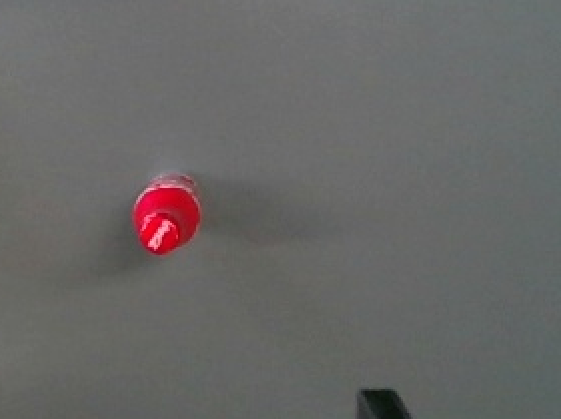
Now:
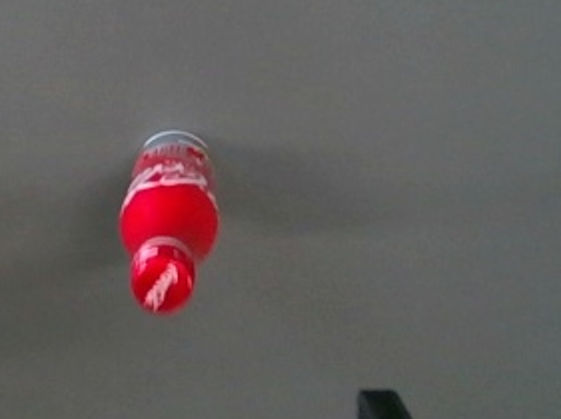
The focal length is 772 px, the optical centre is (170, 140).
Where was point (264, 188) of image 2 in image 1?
[238, 210]
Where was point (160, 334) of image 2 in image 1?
[164, 326]
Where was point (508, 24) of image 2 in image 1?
[405, 90]
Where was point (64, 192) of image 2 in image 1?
[94, 215]
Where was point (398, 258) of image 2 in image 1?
[339, 263]
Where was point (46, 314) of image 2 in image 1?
[79, 309]
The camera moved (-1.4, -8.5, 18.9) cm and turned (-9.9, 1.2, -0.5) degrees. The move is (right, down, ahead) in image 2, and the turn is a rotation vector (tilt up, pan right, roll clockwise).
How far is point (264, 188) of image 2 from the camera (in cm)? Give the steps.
Same point in image 1: (238, 210)
Lens distortion: small
Corrected for the turn = (238, 210) rotated by (9.9, -1.2, 0.5) degrees = (222, 77)
Parallax in y = 77 - 188 = -111 px
Pixels from centre = 77 - 140 = -63 px
Depth = (focal length * move down - pixels from centre * move ahead) / parallax = (772 * (-8.5) - (-63) * 18.9) / (-111) = (-6562 - (-1190.7)) / (-111) = -5371.3 / (-111) = 48.4 cm
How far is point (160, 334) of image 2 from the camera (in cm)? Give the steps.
Same point in image 1: (164, 326)
Lens distortion: small
Corrected for the turn = (164, 326) rotated by (9.9, -1.2, 0.5) degrees = (147, 189)
Parallax in y = 189 - 334 = -145 px
Pixels from centre = 189 - 140 = 49 px
Depth = (focal length * move down - pixels from centre * move ahead) / parallax = (772 * (-8.5) - 49 * 18.9) / (-145) = (-6562 - 926.1) / (-145) = -7488.1 / (-145) = 51.6 cm
